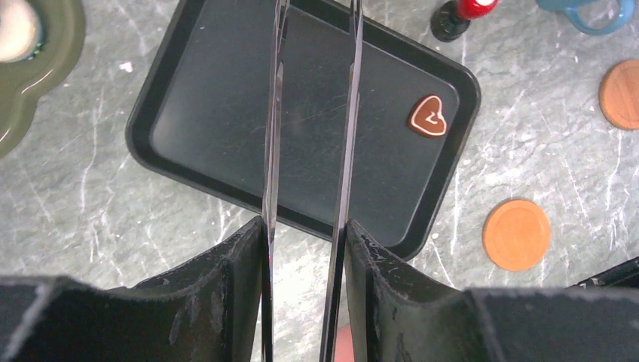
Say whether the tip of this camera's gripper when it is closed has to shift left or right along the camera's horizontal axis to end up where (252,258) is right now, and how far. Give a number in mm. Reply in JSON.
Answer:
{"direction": "left", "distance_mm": 18}

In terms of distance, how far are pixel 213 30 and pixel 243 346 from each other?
0.34 metres

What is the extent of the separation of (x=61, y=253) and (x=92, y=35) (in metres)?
0.23

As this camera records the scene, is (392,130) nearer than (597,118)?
Yes

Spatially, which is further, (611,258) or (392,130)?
(611,258)

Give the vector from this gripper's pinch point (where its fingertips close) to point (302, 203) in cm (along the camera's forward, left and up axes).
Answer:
(22.4, 1.2, -0.6)

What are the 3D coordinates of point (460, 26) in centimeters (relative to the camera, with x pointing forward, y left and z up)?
(36.2, -16.0, 17.6)

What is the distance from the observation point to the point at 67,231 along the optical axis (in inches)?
13.53

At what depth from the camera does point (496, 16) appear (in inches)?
15.56

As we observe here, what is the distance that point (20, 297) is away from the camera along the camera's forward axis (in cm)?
3.3

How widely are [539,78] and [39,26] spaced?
558 mm

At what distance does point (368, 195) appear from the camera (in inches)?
15.10

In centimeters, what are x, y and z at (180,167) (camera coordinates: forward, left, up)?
(35.1, 14.9, 1.7)

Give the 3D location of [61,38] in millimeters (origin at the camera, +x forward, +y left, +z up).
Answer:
(323, 258, 145)

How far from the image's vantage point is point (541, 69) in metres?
0.41

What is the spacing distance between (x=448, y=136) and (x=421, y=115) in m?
0.04

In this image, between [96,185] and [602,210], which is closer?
[96,185]

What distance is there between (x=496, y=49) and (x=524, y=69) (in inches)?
1.81

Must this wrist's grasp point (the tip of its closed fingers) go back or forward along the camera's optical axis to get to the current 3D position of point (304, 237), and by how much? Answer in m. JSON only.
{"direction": "forward", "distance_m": 0.228}

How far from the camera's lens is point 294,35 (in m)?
0.36

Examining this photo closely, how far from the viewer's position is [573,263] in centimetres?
42.4

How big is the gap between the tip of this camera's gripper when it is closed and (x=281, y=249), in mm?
235

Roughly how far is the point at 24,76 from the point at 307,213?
1.043ft

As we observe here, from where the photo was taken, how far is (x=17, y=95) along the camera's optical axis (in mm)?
320

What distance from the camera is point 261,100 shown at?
0.36 m
